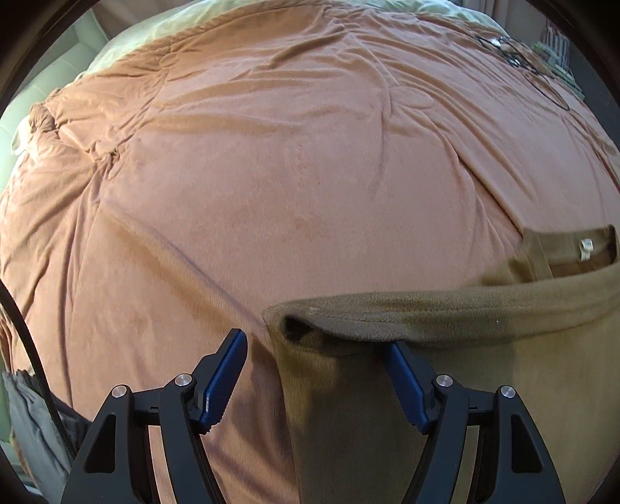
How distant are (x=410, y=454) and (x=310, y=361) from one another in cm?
7.8

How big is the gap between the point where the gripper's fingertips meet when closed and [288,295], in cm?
2.4

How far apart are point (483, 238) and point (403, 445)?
0.134m

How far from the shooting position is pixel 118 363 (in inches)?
5.02

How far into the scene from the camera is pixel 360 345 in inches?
4.58

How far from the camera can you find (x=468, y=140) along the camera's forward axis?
159 mm

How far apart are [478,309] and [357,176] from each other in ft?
0.378

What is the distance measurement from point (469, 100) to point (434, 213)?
0.188 m

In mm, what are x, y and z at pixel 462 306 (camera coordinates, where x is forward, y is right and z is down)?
(102, 75, 19)

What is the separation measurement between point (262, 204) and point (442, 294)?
12.5 cm

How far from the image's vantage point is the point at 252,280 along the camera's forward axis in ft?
0.456

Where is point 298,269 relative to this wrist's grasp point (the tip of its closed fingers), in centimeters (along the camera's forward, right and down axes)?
(0.7, -0.7, -3.4)

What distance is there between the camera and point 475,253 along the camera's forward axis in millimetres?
123

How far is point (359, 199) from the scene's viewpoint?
0.150 metres

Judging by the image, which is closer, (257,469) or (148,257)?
(257,469)

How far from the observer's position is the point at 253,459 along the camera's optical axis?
0.099 m

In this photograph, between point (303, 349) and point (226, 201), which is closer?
point (303, 349)

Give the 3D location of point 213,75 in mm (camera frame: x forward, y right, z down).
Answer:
(259, -152, -299)

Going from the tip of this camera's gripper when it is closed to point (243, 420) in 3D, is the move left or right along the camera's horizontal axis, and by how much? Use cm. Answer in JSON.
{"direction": "left", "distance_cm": 3.7}

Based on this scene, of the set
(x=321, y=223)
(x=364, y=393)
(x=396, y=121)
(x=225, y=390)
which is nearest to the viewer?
(x=225, y=390)

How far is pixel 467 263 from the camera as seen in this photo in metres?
0.122

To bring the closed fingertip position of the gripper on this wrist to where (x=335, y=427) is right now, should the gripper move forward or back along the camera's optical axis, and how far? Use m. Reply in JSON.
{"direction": "back", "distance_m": 0.027}

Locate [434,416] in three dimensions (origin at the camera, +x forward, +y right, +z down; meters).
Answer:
(0.059, 0.039, 0.047)

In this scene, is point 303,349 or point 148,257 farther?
point 148,257

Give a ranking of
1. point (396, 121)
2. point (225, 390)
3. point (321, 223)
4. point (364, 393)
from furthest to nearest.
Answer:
1. point (396, 121)
2. point (321, 223)
3. point (364, 393)
4. point (225, 390)

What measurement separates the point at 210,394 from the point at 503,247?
0.586 ft

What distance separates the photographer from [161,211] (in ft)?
0.563
